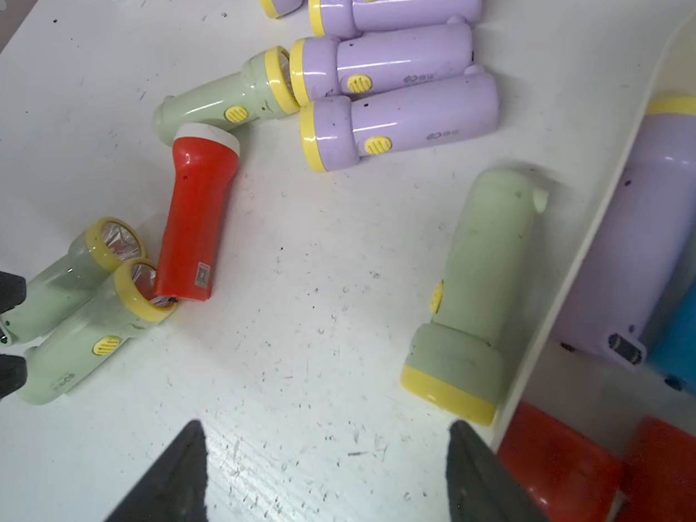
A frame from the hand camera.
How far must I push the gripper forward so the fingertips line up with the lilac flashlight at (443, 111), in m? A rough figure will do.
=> Around 0.17 meters forward.
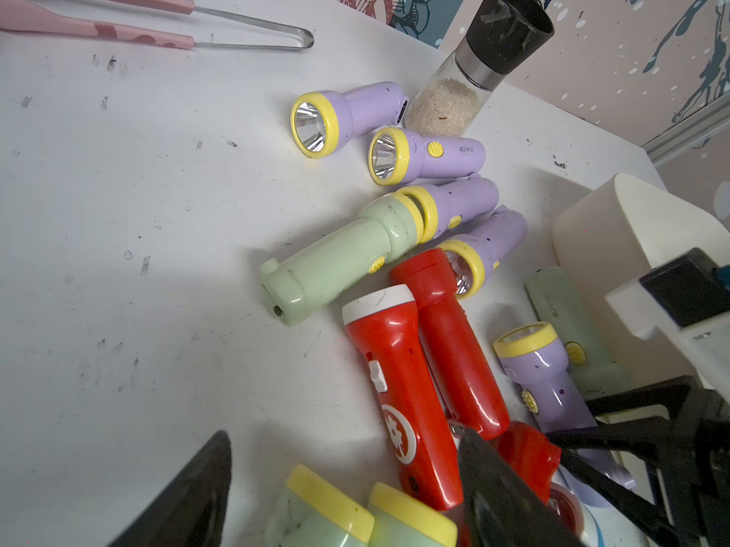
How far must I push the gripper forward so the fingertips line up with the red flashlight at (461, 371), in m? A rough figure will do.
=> Around 0.09 meters forward.
